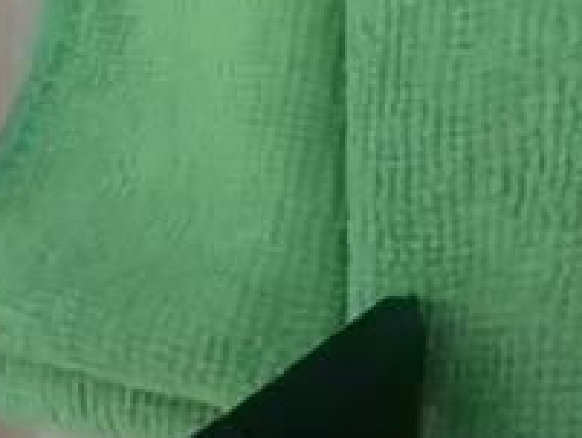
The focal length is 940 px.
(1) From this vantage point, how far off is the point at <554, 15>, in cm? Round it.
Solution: I'd estimate 11 cm.
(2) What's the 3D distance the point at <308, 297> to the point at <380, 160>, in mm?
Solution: roughly 23 mm
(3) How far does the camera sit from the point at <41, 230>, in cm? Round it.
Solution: Roughly 15 cm.
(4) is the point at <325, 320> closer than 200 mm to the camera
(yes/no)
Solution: Yes.
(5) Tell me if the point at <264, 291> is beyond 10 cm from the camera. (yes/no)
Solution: Yes.
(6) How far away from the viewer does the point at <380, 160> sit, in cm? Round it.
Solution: It's about 12 cm away.
